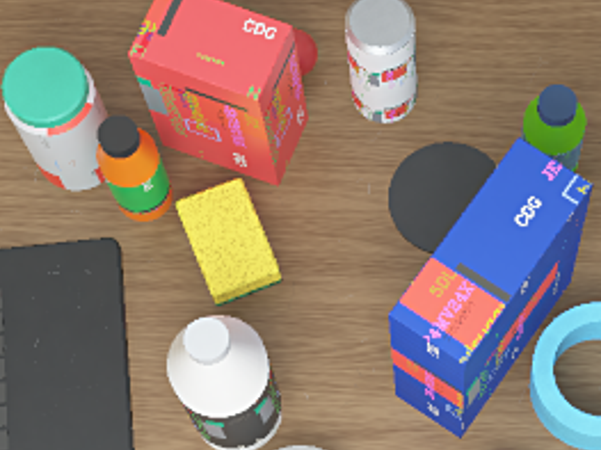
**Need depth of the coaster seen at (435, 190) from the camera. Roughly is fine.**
1.4 meters

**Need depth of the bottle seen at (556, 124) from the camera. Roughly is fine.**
1.3 meters

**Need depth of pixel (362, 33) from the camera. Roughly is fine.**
1.3 meters

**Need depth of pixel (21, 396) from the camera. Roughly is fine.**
1.4 meters

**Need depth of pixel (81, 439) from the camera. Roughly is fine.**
1.3 meters

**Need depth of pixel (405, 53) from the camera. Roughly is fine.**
1.3 meters

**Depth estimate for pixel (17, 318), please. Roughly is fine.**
1.4 meters

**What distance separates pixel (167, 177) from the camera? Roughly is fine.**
1.4 meters

